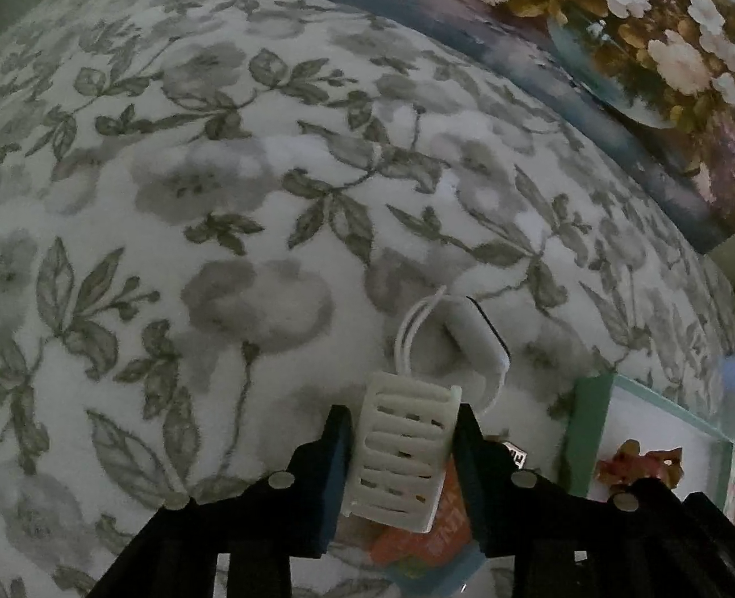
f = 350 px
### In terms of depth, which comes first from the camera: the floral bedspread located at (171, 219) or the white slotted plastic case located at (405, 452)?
The white slotted plastic case

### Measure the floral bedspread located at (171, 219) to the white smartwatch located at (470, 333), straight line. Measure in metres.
0.150 m

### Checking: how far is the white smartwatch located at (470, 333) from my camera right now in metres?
0.146 m

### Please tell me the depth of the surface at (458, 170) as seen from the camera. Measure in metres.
0.202 m

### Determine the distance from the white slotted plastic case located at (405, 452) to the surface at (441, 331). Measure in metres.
0.076 m

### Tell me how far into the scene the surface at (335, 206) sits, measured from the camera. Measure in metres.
0.172 m

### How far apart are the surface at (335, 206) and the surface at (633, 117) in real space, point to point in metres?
0.320 m

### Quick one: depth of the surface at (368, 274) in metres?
0.166 m

